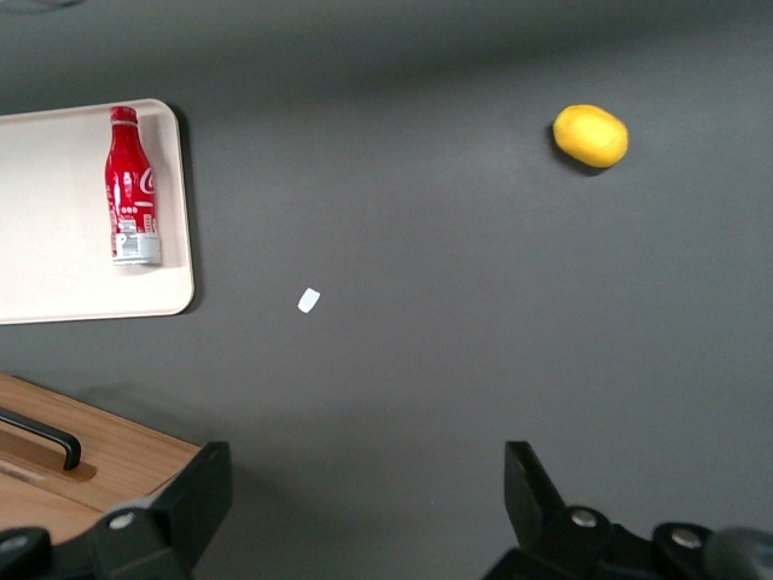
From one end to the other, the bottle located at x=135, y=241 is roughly 18.2 cm.
